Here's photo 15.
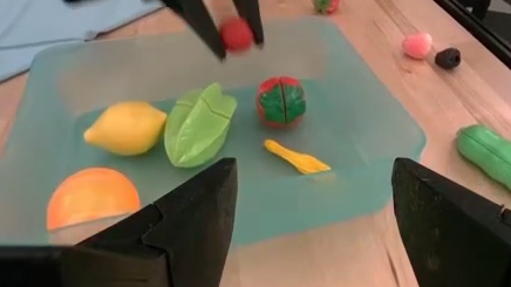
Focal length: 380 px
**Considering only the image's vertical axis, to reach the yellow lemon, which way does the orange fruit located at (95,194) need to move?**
Up.

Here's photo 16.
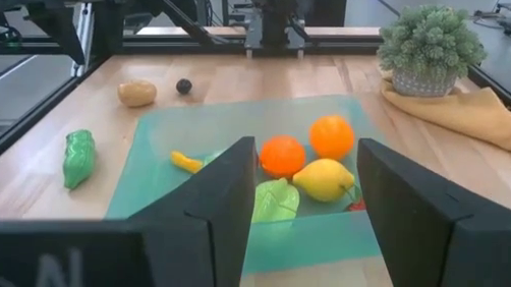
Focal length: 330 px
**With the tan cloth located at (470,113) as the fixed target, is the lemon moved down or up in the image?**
Up.

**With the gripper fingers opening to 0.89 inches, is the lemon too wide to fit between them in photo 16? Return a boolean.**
True

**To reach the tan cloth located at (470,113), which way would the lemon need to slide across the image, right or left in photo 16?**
Right.

